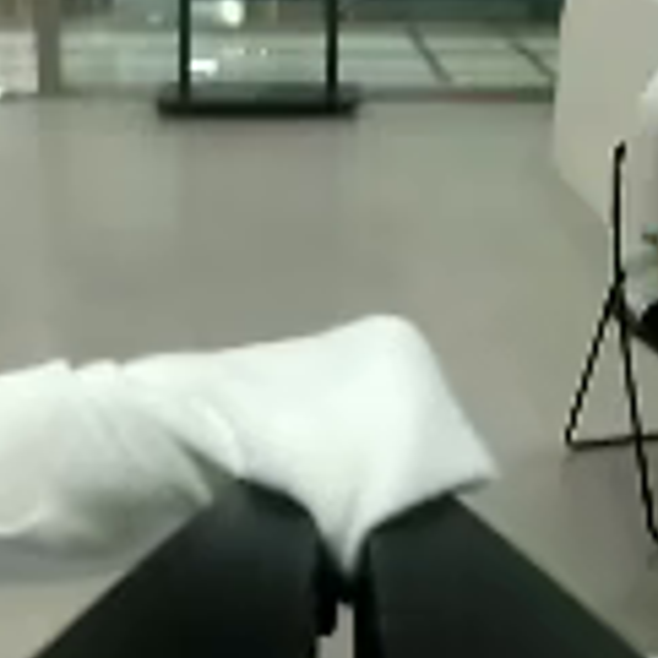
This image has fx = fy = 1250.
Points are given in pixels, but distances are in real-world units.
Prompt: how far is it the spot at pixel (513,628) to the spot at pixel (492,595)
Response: approx. 0.3 inches

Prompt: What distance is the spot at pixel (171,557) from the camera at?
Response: approx. 4.7 inches

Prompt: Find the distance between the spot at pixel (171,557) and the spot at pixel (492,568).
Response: approx. 1.2 inches

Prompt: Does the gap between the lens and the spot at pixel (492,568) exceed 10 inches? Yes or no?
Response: no

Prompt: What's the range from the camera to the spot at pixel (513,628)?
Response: approx. 4.2 inches

